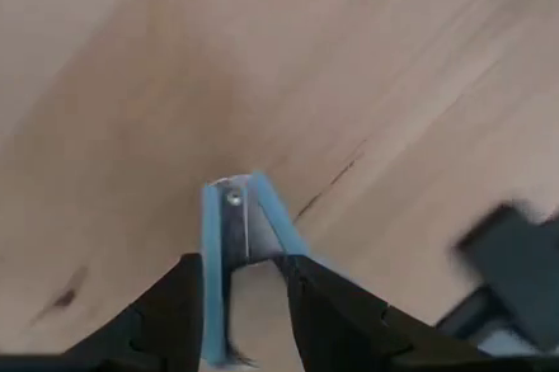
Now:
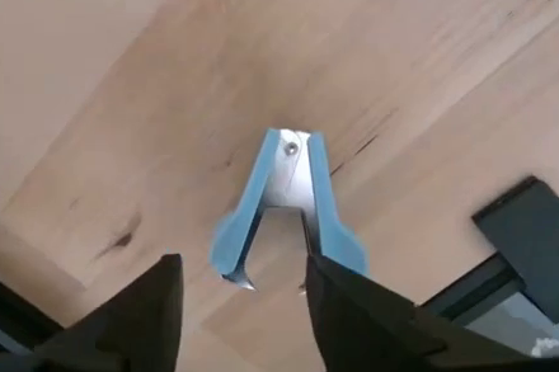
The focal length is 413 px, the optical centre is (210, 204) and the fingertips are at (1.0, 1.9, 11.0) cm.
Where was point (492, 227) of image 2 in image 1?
[478, 253]
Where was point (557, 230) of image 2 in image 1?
[538, 251]
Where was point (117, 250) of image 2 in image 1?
[58, 311]
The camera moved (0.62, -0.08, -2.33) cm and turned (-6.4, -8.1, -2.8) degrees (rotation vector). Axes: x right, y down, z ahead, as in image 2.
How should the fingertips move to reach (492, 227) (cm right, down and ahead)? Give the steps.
Same point in image 1: (478, 253)
Lens distortion: small
Without the rotation = (478, 253) rotated by (6.4, 8.1, 2.8) degrees = (565, 225)
Shift in x = 565 - 492 = 73 px
Pixels from centre = 565 - 210 = 355 px
Depth = (focal length × move right - pixels from centre × move ahead) / shift = (413 × 0.62 - 355 × (-2.33)) / 73 = (256.06 - (-827.15)) / 73 = 1083.21 / 73 = 14.8 cm
Right of the camera = (x - centre x) × depth / focal length = (492 - 210) × 14.8 / 413 = 10.1 cm
Down from the camera = (y - centre y) × depth / focal length = (227 - 204) × 14.8 / 413 = 0.8 cm
From the fingertips = (right, down, depth) - fingertips = (10.1, 0.8, 14.8) - (1.0, 1.9, 11.0) = (9.1, -1.1, 3.8) cm
Between the fingers? no
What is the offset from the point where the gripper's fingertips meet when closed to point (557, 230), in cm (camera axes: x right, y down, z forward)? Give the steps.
Same point in image 1: (538, 251)
Lens distortion: small
Without the rotation = (538, 251) rotated by (6.4, 8.1, 2.8) degrees = (640, 227)
Shift in x = 640 - 557 = 83 px
Pixels from centre = 640 - 210 = 430 px
Depth = (focal length × move right - pixels from centre × move ahead) / shift = (413 × 0.62 - 430 × (-2.33)) / 83 = (256.06 - (-1001.9)) / 83 = 1257.96 / 83 = 15.2 cm
Right of the camera = (x - centre x) × depth / focal length = (557 - 210) × 15.2 / 413 = 12.8 cm
Down from the camera = (y - centre y) × depth / focal length = (230 - 204) × 15.2 / 413 = 1.0 cm
From the fingertips = (right, down, depth) - fingertips = (12.8, 1.0, 15.2) - (1.0, 1.9, 11.0) = (11.8, -0.9, 4.2) cm
Between the fingers? no
